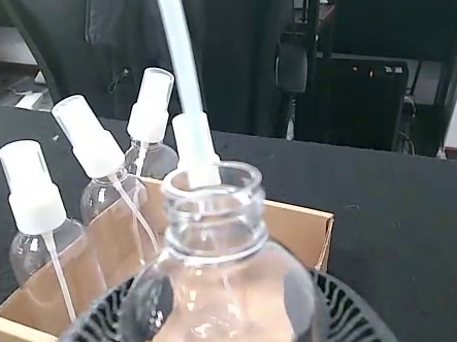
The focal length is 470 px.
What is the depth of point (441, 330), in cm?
28.9
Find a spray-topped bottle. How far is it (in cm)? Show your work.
Location: (113, 198)
Opposite edges: (83, 194), (138, 178)
Apparent size = √((138 - 83)² + (194 - 178)²) = 57 px
Physical size ≈ 3.2 cm
Distance = focal length · physical size / apparent size = 470 · 3.2 / 57 = 26.4 cm
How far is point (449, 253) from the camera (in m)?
0.339
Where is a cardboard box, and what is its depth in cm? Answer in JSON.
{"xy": [301, 229], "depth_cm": 31.8}
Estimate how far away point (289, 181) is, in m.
0.426
